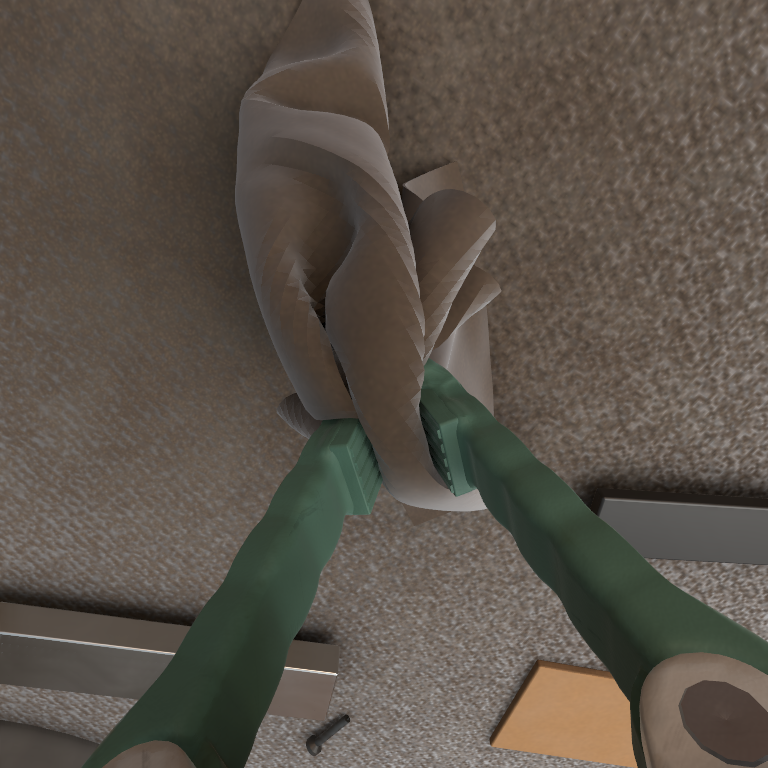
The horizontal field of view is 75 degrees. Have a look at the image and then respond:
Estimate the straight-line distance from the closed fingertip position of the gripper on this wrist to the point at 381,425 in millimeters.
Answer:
39

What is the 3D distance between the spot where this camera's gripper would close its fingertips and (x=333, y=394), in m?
0.04

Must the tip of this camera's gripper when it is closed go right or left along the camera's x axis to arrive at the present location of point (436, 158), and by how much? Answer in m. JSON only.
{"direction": "right", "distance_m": 0.022}

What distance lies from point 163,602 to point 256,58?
1.244 ft

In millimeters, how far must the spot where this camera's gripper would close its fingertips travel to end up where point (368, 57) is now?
151

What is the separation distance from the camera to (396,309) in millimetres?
136

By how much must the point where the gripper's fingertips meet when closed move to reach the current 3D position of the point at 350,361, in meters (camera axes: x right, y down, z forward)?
(-0.014, -0.013, -0.039)

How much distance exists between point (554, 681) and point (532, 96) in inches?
17.46

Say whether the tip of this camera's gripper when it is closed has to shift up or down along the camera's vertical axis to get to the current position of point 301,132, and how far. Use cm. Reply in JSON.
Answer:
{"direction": "up", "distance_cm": 9.0}

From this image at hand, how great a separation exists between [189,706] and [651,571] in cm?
7.7

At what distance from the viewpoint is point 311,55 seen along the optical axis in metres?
0.23

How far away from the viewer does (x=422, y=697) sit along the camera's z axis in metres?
0.45

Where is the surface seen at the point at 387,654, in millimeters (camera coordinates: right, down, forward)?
(3, 229, 425)

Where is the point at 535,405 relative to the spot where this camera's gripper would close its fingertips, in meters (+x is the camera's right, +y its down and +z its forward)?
(0.092, 0.007, 0.145)

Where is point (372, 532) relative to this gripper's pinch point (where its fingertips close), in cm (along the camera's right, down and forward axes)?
(-1.3, 10.1, 18.9)

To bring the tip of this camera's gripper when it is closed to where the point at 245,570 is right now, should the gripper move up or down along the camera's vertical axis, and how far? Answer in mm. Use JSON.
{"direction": "down", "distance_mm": 32}

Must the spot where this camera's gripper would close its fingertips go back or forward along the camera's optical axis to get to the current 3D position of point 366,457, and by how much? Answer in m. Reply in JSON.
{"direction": "back", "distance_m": 0.028}

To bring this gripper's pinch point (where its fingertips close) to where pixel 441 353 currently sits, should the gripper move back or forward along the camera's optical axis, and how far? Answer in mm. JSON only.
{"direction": "forward", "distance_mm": 39}

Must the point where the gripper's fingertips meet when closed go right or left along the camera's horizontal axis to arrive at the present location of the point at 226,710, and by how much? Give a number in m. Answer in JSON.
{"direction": "left", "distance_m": 0.032}

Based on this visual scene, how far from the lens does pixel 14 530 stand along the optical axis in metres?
0.36
